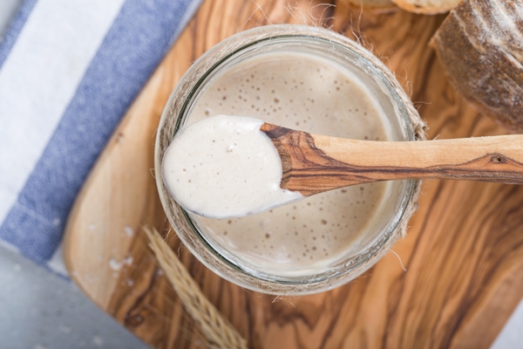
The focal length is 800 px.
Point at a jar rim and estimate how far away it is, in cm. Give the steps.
Position in the image: (181, 116)
Edges: (260, 27), (294, 294)
Span in pixels = √((294 − 260)² + (294 − 27)²) = 269 px
Physical span ≈ 9.8 cm
Depth = focal length × physical span / span in pixels = 800 × 9.8 / 269 = 29.1 cm
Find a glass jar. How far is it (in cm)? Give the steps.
Position in the image: (377, 90)
Edges: (283, 24), (299, 294)
Span in pixels = √((299 − 283)² + (294 − 24)²) = 270 px
Physical span ≈ 9.9 cm
Depth = focal length × physical span / span in pixels = 800 × 9.9 / 270 = 29.3 cm
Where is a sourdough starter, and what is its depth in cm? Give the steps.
Position in the image: (310, 112)
Edges: (289, 51), (303, 273)
Span in pixels = √((303 − 289)² + (273 − 51)²) = 222 px
Physical span ≈ 8.6 cm
Depth = focal length × physical span / span in pixels = 800 × 8.6 / 222 = 31.0 cm
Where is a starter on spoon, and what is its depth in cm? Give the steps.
Position in the image: (225, 169)
Edges: (166, 155), (302, 195)
Span in pixels = √((302 − 166)² + (195 − 155)²) = 142 px
Physical span ≈ 4.8 cm
Depth = focal length × physical span / span in pixels = 800 × 4.8 / 142 = 27.0 cm
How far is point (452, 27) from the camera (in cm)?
32.9
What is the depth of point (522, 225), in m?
0.356
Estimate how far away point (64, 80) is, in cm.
39.4
